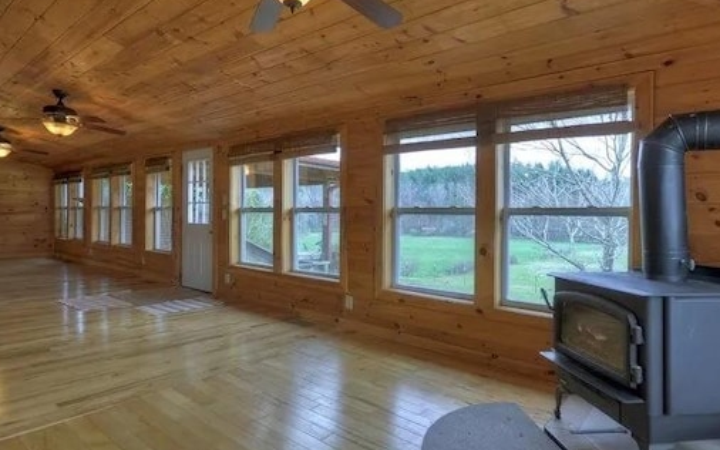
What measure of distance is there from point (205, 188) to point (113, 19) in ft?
11.2

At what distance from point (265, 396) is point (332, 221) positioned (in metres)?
2.27

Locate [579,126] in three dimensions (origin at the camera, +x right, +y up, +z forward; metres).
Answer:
(1.41, 0.63, 2.87)

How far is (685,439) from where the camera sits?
1758mm

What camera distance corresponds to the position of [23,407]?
2.60 meters

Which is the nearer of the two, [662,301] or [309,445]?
[662,301]

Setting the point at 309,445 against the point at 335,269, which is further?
the point at 335,269

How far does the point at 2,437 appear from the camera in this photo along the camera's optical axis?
2.26 meters

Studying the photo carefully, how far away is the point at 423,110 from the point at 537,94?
955mm

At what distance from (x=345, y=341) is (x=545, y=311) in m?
1.72

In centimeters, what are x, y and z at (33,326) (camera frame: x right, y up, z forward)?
(-302, -95, 441)

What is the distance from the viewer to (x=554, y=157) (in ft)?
10.2

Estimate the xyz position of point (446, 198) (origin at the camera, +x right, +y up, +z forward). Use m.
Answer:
(0.71, 0.21, 3.74)

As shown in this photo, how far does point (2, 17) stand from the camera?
11.0ft

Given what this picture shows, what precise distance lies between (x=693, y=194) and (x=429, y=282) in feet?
6.59

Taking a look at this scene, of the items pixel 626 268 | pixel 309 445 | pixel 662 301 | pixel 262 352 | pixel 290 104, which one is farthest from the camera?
pixel 290 104

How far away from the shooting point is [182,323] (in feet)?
14.9

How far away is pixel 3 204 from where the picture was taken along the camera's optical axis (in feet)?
33.7

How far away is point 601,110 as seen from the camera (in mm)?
2816

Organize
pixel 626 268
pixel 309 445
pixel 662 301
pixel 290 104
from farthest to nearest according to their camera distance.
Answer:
pixel 290 104, pixel 626 268, pixel 309 445, pixel 662 301

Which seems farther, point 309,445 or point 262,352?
point 262,352

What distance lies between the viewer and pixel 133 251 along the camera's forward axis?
315 inches

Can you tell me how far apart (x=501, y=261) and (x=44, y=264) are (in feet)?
31.5
